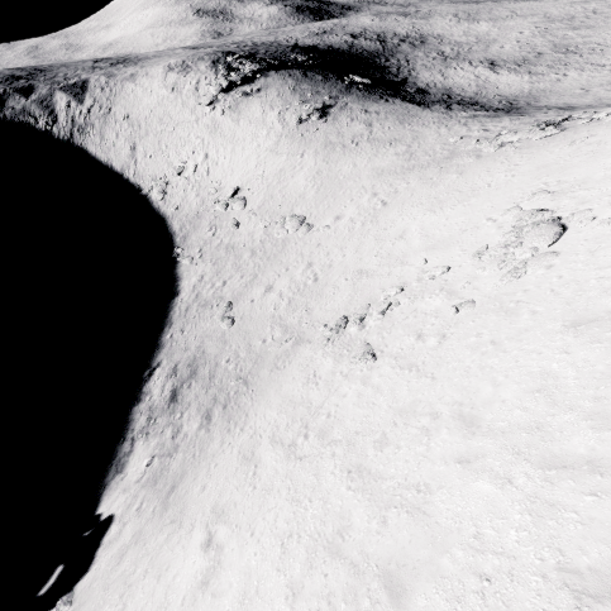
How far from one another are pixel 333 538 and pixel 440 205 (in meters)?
20.1

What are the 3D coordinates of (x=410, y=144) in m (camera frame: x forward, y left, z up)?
(35.23, -9.28, 14.31)

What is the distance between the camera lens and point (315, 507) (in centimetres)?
1072

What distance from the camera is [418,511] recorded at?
27.9ft

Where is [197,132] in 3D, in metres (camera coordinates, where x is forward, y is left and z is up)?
(47.10, 13.00, 20.99)

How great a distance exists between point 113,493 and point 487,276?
17.0m

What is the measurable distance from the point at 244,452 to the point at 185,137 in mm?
42908

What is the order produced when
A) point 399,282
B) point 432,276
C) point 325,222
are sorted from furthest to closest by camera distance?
point 325,222 → point 399,282 → point 432,276

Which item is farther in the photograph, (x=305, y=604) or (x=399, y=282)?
(x=399, y=282)

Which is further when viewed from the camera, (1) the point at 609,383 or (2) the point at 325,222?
(2) the point at 325,222

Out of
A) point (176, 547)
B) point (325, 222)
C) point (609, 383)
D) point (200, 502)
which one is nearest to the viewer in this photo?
point (609, 383)

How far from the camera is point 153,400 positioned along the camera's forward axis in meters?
22.0

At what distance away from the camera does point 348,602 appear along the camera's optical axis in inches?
303

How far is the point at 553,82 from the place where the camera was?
47.5 metres

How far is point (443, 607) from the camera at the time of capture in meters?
6.46

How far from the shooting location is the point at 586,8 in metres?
68.4

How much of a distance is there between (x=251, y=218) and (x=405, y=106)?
22.1 m

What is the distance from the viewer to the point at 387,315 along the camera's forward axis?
59.2ft

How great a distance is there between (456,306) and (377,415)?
515 cm

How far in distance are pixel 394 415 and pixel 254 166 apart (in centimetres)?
3619

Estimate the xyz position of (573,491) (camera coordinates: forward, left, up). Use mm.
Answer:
(6690, -4184, -2879)

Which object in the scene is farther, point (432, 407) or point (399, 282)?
point (399, 282)

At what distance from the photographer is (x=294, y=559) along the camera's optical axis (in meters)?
9.54
